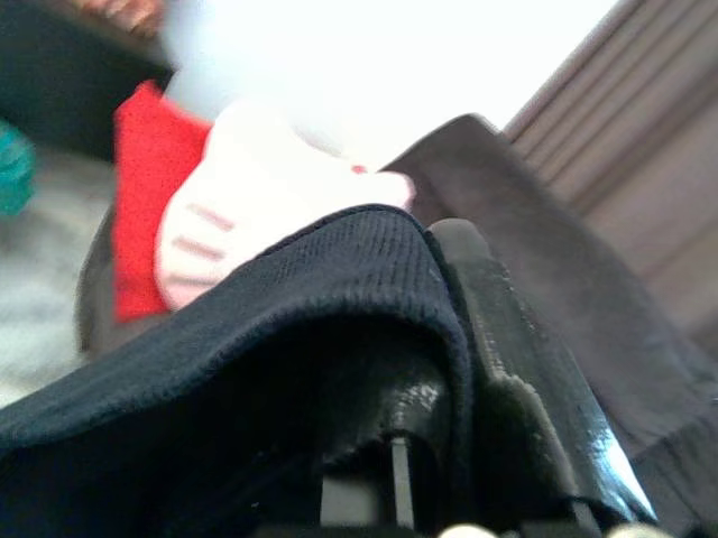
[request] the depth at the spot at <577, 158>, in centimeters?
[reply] 116.7 centimeters
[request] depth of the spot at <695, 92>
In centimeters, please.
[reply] 100.1 centimeters
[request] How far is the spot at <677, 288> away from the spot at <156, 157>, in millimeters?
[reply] 1047 millimeters
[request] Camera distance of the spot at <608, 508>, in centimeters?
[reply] 6.2 centimeters
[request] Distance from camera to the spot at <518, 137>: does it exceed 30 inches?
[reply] yep
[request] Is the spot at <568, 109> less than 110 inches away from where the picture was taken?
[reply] yep
